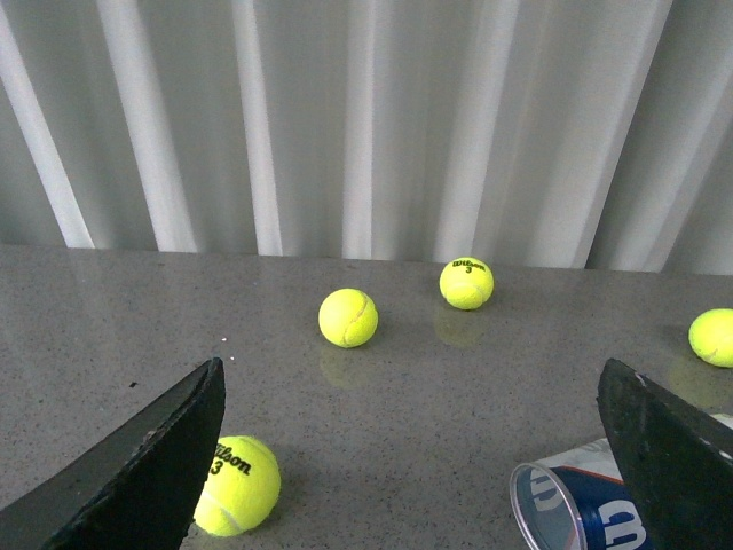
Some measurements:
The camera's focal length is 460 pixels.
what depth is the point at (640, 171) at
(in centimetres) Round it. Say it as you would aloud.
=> sixty-four centimetres
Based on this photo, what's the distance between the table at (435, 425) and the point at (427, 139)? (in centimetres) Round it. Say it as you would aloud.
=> thirty-seven centimetres
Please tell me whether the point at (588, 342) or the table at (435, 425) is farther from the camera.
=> the point at (588, 342)
